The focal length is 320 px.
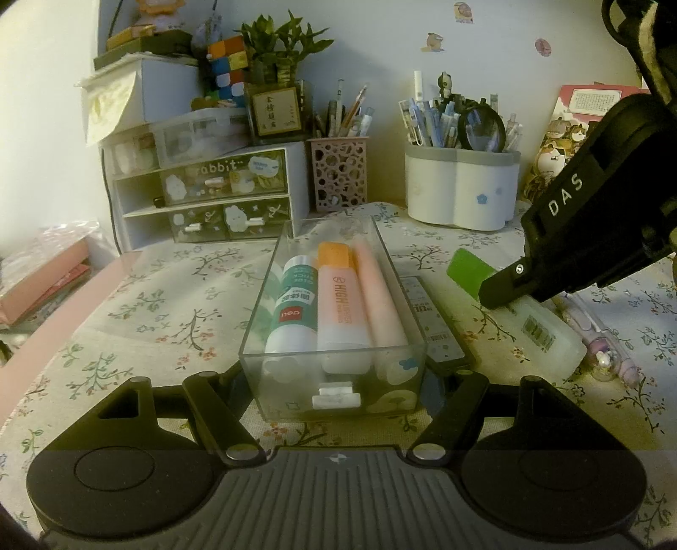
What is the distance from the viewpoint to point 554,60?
30.7 centimetres

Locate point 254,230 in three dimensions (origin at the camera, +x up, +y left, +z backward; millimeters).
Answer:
(57, 86, -318)

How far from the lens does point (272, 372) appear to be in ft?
0.374

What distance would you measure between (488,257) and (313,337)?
20.3 cm

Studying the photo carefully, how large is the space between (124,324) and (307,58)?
393mm

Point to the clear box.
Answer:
(334,372)

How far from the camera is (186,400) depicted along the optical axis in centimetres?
8.1

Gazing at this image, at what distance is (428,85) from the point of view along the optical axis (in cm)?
36.3

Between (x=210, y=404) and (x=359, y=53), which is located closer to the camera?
(x=210, y=404)

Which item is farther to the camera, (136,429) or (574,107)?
(574,107)

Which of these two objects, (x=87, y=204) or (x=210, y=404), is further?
(x=87, y=204)

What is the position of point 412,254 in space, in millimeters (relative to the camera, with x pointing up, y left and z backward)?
(28, -68, -280)

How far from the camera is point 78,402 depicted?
5.27 inches

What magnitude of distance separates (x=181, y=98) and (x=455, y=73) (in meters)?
0.360

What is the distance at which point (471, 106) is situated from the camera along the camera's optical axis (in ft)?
0.912

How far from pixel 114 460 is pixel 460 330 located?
0.184m

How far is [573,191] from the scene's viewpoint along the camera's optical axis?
0.271 feet

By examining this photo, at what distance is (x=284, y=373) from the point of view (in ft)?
0.379
